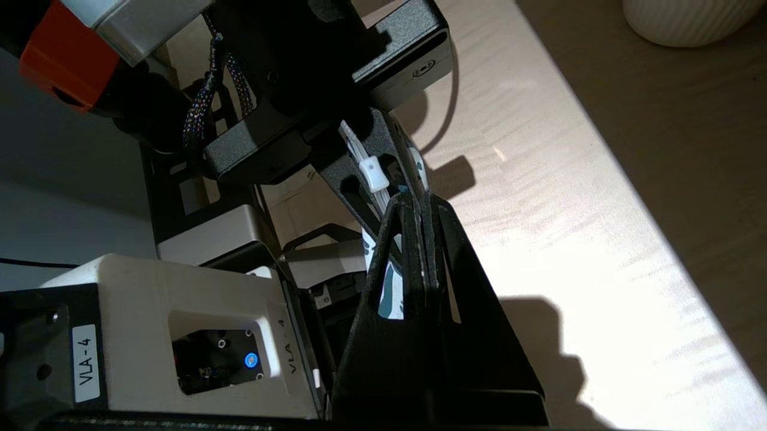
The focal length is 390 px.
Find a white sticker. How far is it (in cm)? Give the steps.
Position in the image: (84, 333)
Opposite edges: (82, 325), (87, 400)
Span in pixels = √((87 - 82)² + (400 - 325)²) = 75 px
Real span ≈ 4.0 cm
Depth = focal length · real span / span in pixels = 390 · 4.0 / 75 = 20.8 cm
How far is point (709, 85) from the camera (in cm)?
29.2
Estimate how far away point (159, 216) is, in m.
0.518
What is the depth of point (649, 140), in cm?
29.4
